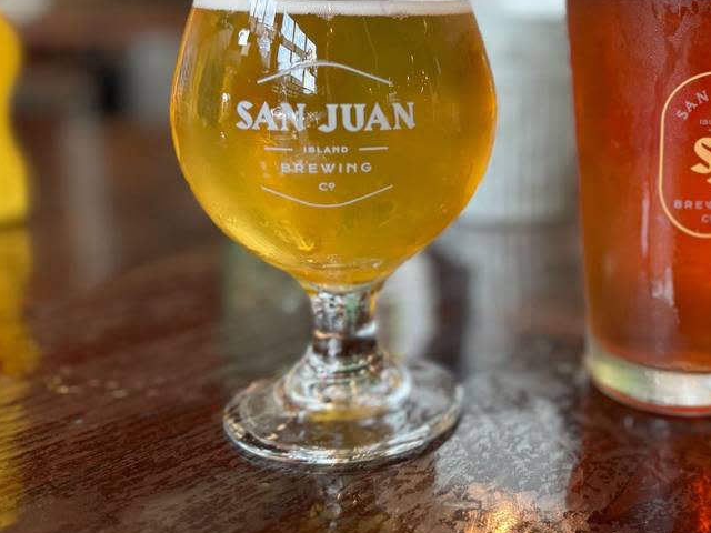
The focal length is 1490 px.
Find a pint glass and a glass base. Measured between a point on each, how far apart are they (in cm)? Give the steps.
Pint glass: pixel (690, 150), depth: about 45.6 cm
Glass base: pixel (344, 429), depth: about 44.8 cm
Gap in the image plane: about 13.4 cm
Depth gap = 45.6 - 44.8 = 0.8 cm
Total distance = sqrt(gap in the image plane^2 + depth gap^2) = sqrt(13.4^2 + 0.8^2) = 13.4 cm
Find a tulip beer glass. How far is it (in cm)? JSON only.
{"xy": [334, 149], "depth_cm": 43.5}
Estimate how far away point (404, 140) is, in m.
0.44
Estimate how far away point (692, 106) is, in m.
0.45
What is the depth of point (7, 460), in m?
0.43
